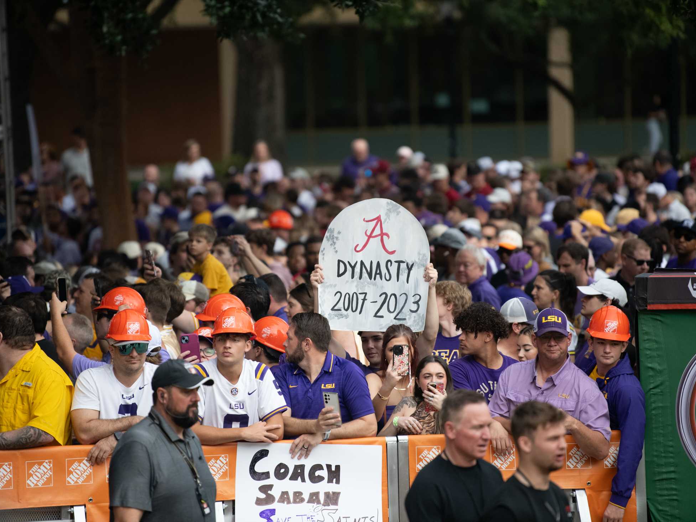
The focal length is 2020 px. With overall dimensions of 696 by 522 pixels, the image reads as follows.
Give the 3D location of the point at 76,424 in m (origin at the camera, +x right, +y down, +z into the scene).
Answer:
(-1.78, 1.07, 13.24)

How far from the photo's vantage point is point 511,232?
846 inches

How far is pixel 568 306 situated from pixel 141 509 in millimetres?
8036

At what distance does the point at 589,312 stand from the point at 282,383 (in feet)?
11.9

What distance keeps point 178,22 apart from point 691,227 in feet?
142

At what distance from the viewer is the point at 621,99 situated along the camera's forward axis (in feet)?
194

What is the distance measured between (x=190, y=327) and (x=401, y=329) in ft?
10.3

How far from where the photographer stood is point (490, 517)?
9467 millimetres

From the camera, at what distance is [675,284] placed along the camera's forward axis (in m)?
13.9

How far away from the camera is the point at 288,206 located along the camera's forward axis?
1309 inches

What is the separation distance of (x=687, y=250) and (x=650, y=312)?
17.3 feet

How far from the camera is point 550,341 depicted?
44.7 feet

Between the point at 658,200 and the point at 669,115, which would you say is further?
the point at 669,115

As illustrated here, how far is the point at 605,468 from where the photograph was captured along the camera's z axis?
45.6 feet

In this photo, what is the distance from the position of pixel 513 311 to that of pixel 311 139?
47527 mm

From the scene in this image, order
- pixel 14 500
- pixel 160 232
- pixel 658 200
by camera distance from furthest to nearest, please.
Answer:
pixel 160 232 → pixel 658 200 → pixel 14 500

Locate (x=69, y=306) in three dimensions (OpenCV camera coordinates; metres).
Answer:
(-2.86, 0.46, 20.69)

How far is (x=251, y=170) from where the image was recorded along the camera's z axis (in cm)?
3928

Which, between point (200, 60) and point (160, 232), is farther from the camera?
point (200, 60)

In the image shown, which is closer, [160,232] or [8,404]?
[8,404]

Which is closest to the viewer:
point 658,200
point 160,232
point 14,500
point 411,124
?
point 14,500

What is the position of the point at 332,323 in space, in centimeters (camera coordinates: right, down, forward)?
(-12, 49, 1574)

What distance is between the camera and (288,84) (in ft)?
206
